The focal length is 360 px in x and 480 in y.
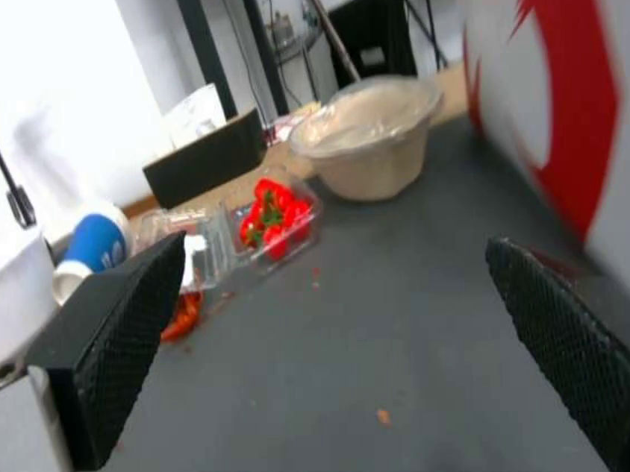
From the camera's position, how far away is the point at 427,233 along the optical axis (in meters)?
0.315

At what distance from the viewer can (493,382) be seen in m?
0.194

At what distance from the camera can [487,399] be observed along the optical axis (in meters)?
0.190

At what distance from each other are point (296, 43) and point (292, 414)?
169.8 centimetres

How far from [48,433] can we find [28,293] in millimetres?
558

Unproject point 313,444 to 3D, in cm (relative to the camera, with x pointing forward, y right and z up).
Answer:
(21.0, -0.1, -9.0)

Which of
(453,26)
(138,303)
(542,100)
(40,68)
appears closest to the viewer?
(138,303)

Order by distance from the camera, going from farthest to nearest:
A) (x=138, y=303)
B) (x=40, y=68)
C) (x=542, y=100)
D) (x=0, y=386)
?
1. (x=40, y=68)
2. (x=542, y=100)
3. (x=138, y=303)
4. (x=0, y=386)

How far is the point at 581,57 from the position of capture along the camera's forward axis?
0.186 meters

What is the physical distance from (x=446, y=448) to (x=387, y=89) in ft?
1.116

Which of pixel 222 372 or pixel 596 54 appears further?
pixel 222 372

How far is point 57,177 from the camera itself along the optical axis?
869 mm

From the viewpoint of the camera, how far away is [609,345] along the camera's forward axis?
0.251 feet

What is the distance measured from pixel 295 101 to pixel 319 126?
1.344 m

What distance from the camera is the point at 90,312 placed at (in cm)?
8.1

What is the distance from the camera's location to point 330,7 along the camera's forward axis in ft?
8.252

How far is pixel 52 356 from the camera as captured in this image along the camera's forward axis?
7.1 cm

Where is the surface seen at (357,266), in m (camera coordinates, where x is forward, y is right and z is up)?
(0.319, 0.037, -0.020)

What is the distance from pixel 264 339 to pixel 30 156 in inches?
34.85

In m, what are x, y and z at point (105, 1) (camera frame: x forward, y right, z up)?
(0.709, -0.423, 0.356)

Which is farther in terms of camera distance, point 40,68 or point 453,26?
point 453,26

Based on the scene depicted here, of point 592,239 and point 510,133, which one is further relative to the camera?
point 510,133

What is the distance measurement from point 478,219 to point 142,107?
69.8 centimetres
